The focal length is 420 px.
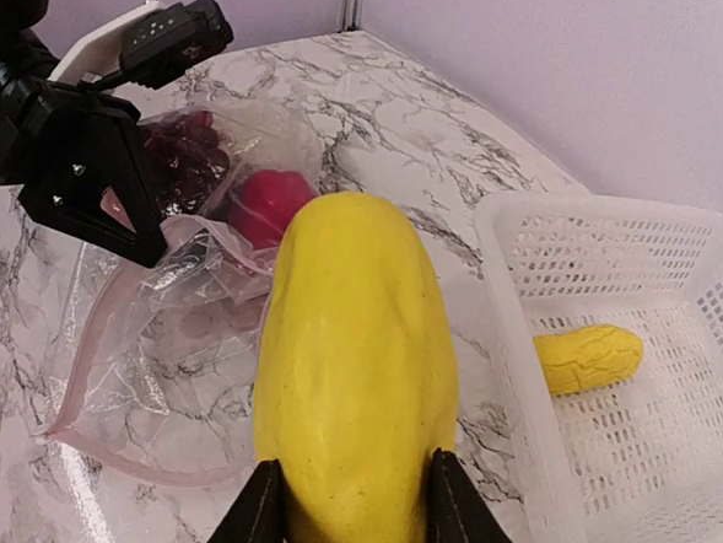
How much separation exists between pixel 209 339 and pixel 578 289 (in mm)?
314

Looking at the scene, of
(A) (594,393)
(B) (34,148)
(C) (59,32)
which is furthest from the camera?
(C) (59,32)

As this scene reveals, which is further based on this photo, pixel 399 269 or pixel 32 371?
pixel 32 371

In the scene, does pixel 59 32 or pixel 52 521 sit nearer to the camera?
pixel 52 521

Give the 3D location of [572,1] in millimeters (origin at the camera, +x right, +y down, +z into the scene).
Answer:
(268, -332, 408)

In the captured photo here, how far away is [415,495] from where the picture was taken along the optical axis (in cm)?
8.2

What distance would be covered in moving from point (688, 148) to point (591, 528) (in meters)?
0.404

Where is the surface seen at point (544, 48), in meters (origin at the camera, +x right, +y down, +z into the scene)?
(0.247, -0.294, 0.475)

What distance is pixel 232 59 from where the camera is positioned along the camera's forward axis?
1.922 feet

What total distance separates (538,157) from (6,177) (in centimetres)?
55.2

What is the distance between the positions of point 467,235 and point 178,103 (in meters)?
0.400

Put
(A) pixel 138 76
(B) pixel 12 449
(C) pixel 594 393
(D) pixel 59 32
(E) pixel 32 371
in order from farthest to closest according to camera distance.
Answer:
(D) pixel 59 32, (C) pixel 594 393, (E) pixel 32 371, (B) pixel 12 449, (A) pixel 138 76

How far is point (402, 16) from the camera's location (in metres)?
0.660

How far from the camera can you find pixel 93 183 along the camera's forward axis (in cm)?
18.6

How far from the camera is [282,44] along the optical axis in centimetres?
63.4

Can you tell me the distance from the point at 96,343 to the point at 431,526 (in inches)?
8.24

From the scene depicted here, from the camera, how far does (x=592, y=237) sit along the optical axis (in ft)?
1.018

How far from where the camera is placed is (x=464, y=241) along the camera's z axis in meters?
0.397

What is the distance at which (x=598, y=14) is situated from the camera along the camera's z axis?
0.389m

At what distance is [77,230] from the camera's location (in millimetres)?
183

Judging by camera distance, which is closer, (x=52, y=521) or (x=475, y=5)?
(x=52, y=521)

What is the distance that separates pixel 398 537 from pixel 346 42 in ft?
2.449

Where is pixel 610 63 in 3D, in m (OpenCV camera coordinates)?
(0.304, -0.248, 0.408)
